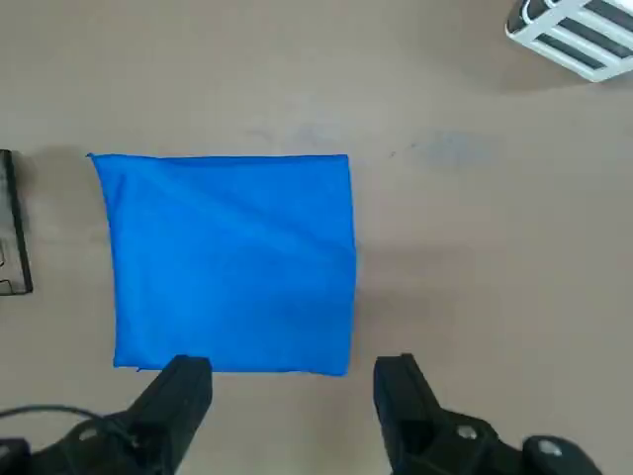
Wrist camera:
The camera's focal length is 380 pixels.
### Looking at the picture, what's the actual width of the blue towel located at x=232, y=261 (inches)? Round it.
15 in

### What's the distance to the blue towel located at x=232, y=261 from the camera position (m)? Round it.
0.60 m

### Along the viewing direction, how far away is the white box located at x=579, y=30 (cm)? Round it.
47 cm

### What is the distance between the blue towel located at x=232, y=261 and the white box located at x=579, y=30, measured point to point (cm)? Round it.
56 cm

